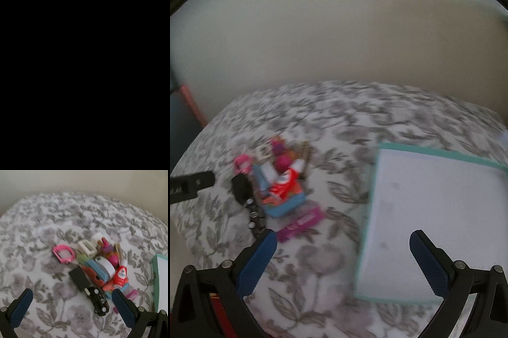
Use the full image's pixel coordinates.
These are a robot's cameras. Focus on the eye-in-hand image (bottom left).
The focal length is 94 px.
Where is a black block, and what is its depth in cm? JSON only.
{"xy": [79, 279], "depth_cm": 21.5}
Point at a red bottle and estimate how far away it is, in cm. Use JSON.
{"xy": [121, 276], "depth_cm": 19.6}
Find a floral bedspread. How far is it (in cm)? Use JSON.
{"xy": [35, 237], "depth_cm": 38.5}
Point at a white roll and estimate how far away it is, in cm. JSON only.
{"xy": [107, 266], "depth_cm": 21.0}
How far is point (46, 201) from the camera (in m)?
0.585
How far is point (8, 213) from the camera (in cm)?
61.4
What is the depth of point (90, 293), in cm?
19.7
